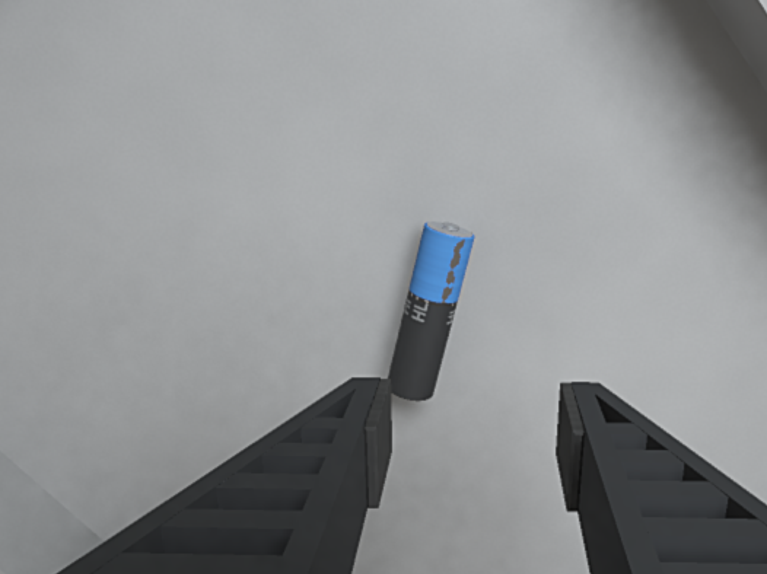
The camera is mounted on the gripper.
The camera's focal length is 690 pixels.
How far do the fingertips need to slide left or right to match up with the battery at (429,309), in centimetres?
left 1.3 cm

Does the TCP fall short of the tray at (293,181) after 18 cm along its heading?
no

what sideways move puts the gripper in line with pixel (705,38), in centimetres?
right 6.0 cm

Is the tray at (293,181) left or right of the gripper, and by how much, in centimetres?
left 5.1 cm

To get the tray at (293,181) straight ahead of the gripper, up or down in its camera view?
up

How far in the gripper's pointing direction does the battery at (429,309) lie beyond the fingertips, in centimetres?
7.0 cm

